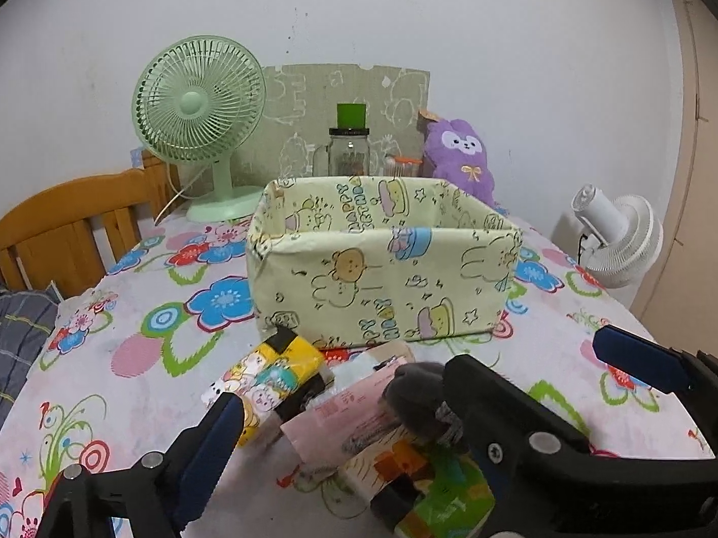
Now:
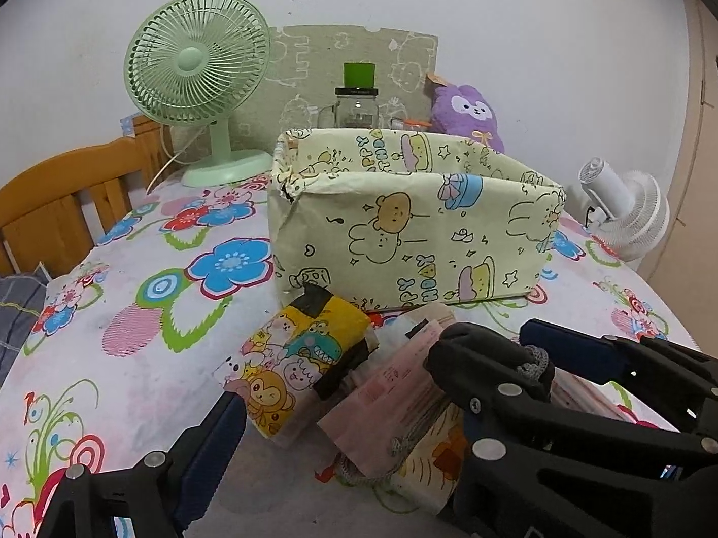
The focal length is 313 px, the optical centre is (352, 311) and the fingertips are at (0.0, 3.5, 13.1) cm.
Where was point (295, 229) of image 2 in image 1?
[266, 281]
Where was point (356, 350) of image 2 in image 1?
[311, 383]
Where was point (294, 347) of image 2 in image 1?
[262, 378]
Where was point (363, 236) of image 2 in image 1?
[324, 285]
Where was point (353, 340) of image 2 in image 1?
[309, 374]
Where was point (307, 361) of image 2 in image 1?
[271, 389]
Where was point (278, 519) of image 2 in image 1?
[243, 517]
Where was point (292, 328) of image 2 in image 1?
[263, 362]
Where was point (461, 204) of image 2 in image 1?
[412, 254]
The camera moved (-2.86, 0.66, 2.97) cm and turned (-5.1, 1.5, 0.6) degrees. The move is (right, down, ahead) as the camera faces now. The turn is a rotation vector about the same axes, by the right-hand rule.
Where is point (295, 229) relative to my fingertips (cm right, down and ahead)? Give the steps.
Match in image 1: (266, 281)
Lens distortion: small
With the camera's turn undone = (266, 281) rotated by (5.1, -1.5, -0.6) degrees = (256, 253)
Shift in x = 256 - 295 = -39 px
Pixels from centre = 256 - 352 = -96 px
Depth = (focal length * move right - pixels from centre * move ahead) / shift = (313 * (-2.86) - (-96) * 2.97) / (-39) = (-895.18 - (-285.12)) / (-39) = -610.06 / (-39) = 15.6 cm
Right of the camera: about -3.0 cm
Down from the camera: about -4.2 cm
Offset = (right, down, depth) - fingertips = (-3.0, -4.2, 15.6) - (0.0, 3.5, 13.1) = (-3.0, -7.7, 2.5) cm
Is that point where the fingertips would close? no
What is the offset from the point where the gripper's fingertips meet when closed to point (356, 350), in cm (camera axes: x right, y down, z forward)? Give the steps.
Match in image 1: (311, 383)
Lens distortion: small
With the camera's turn undone = (311, 383) rotated by (5.1, -1.5, -0.6) degrees = (304, 355)
Shift in x = 304 - 356 = -52 px
Pixels from centre = 304 - 352 = -48 px
Depth = (focal length * move right - pixels from centre * move ahead) / shift = (313 * (-2.86) - (-48) * 2.97) / (-52) = (-895.18 - (-142.56)) / (-52) = -752.62 / (-52) = 14.5 cm
Right of the camera = (x - centre x) * depth / focal length = (356 - 352) * 14.5 / 313 = 0.2 cm
Down from the camera = (y - centre y) * depth / focal length = (350 - 311) * 14.5 / 313 = 1.8 cm
Offset = (right, down, depth) - fingertips = (0.2, 1.8, 14.5) - (0.0, 3.5, 13.1) = (0.2, -1.7, 1.4) cm
Is that point where the fingertips would close? no
